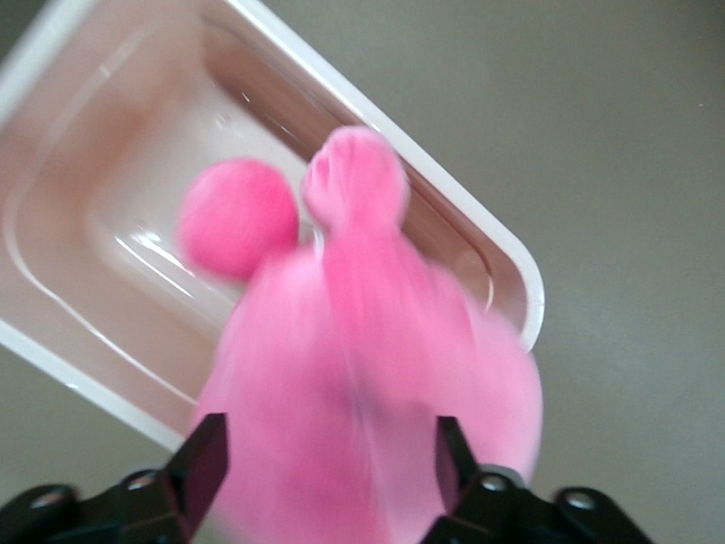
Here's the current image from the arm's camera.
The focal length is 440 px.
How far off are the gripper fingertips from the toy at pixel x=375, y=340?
The gap from the gripper tips to the toy at pixel x=375, y=340 is around 1.7 in.
